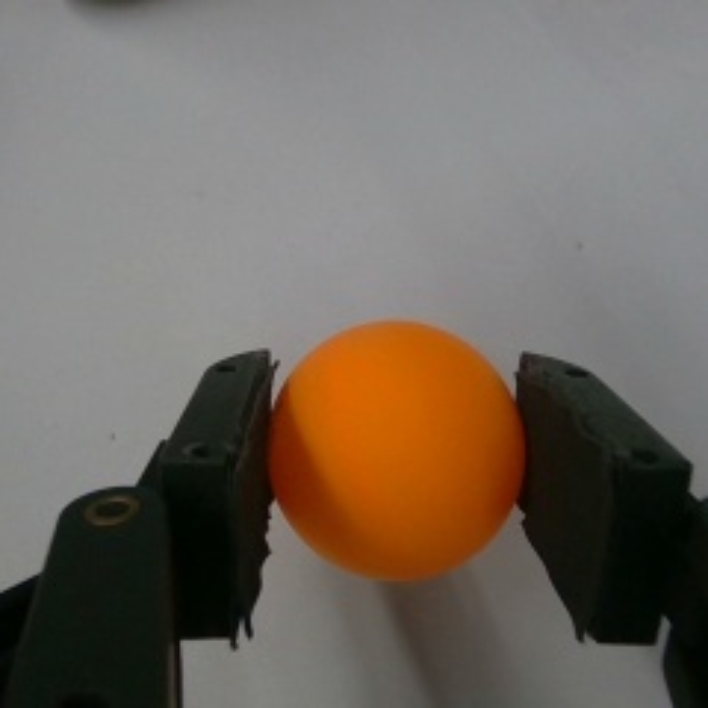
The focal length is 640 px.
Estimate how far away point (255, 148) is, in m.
0.188
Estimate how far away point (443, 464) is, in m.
0.078
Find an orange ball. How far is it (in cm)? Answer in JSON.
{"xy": [396, 443], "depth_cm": 7.7}
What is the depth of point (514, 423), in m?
0.088
